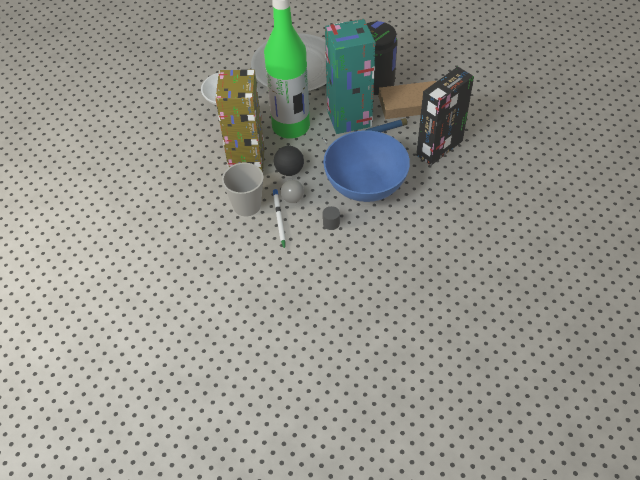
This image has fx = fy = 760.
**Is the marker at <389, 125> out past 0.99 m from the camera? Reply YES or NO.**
YES

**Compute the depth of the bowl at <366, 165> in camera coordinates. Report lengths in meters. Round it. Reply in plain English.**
The image puts the bowl at <366, 165> at a depth of 1.4 m.

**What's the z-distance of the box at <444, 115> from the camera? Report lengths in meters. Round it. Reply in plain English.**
In this image, the depth of the box at <444, 115> is roughly 1.4 m.

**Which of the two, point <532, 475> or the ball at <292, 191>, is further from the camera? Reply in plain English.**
Between point <532, 475> and the ball at <292, 191>, the more distant from the lens is the ball at <292, 191>.

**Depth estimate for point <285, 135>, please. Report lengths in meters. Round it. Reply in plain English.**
In this image, the depth of point <285, 135> is roughly 1.5 m.

